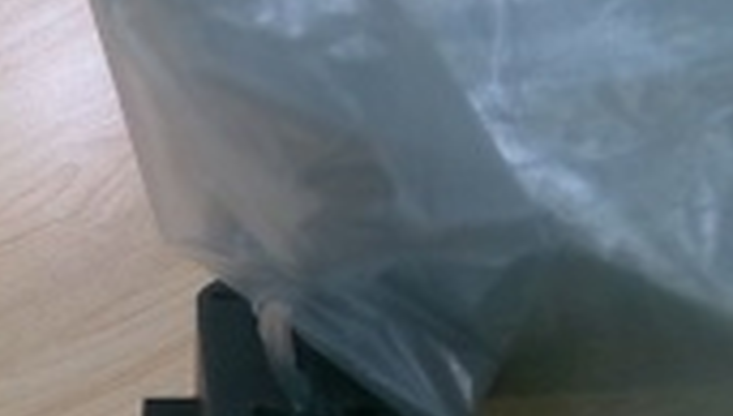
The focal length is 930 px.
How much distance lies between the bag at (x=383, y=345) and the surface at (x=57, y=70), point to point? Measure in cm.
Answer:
I get 24.2 centimetres.
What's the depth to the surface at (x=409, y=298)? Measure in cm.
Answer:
It's roughly 9.5 centimetres from the lens.
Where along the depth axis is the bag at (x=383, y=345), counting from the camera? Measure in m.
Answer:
Somewhere near 0.093 metres.
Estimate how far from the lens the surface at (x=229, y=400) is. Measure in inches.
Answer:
3.3 inches or so.
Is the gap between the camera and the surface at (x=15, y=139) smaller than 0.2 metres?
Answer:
No
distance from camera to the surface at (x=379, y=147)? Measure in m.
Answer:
0.093 metres or so.
